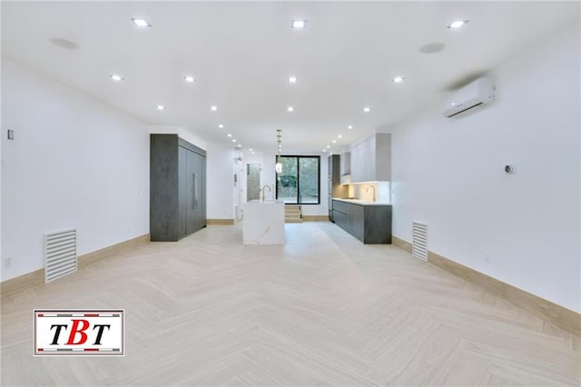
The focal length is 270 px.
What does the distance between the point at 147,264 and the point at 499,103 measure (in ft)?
19.1

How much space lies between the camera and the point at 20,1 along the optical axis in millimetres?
2264

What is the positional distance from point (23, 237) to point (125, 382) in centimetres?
294

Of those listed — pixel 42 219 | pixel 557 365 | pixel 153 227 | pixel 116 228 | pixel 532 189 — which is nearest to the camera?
pixel 557 365

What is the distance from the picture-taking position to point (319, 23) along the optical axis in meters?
2.54

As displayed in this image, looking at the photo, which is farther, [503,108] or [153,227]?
[153,227]

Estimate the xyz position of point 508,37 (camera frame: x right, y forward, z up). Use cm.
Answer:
(226, 279, 161)

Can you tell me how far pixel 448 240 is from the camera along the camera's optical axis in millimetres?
4457

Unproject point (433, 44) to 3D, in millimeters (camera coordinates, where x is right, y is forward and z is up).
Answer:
(1545, 2912, 1604)

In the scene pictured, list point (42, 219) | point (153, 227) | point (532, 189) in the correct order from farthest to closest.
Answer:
1. point (153, 227)
2. point (42, 219)
3. point (532, 189)

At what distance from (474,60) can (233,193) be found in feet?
27.1

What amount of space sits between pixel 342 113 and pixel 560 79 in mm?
3281

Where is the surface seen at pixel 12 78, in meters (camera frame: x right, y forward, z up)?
(-3.46, 3.35, 1.43)

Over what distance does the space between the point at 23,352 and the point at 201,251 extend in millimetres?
3609

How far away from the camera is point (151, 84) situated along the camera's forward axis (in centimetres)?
402

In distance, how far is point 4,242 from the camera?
3.25 metres

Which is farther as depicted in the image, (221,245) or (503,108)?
(221,245)

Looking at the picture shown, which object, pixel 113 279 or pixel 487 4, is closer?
pixel 487 4

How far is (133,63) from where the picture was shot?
336cm

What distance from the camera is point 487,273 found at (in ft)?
11.7

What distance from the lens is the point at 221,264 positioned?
4.72m

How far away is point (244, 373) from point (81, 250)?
162 inches

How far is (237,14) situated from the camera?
243 cm
